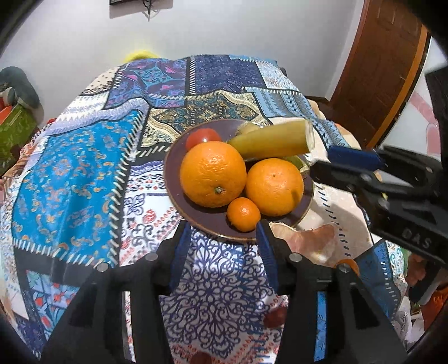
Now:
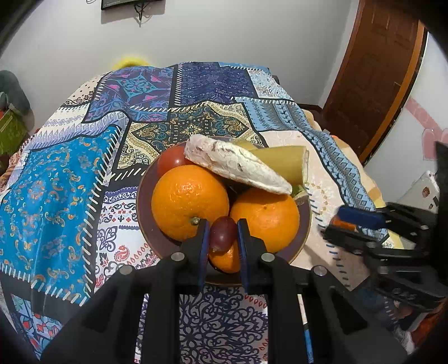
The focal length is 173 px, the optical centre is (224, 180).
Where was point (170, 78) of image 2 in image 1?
[184, 70]
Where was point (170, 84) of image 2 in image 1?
[184, 74]
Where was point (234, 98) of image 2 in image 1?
[244, 88]
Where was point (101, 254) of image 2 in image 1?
[128, 218]
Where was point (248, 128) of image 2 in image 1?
[258, 114]
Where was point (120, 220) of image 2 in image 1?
[148, 188]
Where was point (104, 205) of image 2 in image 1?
[130, 177]
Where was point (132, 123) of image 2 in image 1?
[152, 109]
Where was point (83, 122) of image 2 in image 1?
[103, 108]
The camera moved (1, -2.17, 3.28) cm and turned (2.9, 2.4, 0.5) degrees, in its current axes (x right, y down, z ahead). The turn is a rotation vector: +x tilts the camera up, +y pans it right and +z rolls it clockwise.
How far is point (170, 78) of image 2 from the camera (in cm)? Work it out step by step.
Match in image 1: (184, 70)
Lens distortion: too large to triangulate
Depth ≈ 38.8 cm
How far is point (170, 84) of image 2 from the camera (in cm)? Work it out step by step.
Match in image 1: (184, 74)
Lens distortion: too large to triangulate
Depth ≈ 37.7 cm
